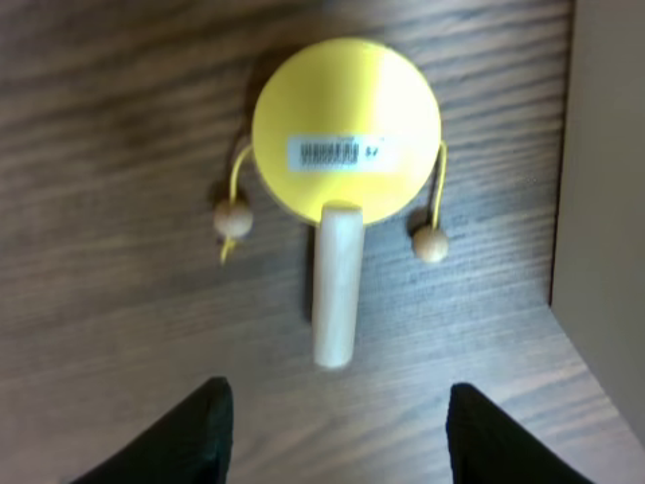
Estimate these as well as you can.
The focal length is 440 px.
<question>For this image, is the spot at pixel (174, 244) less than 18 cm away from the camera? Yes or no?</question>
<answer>Yes</answer>
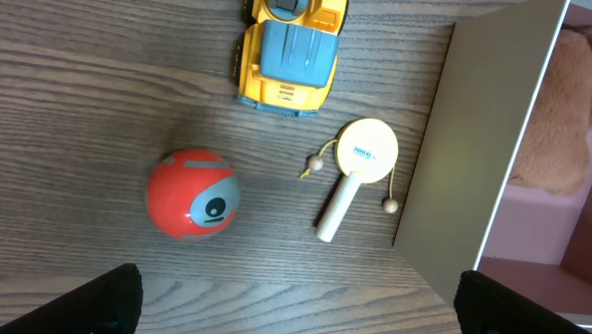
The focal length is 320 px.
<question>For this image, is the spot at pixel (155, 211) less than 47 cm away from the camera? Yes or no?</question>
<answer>Yes</answer>
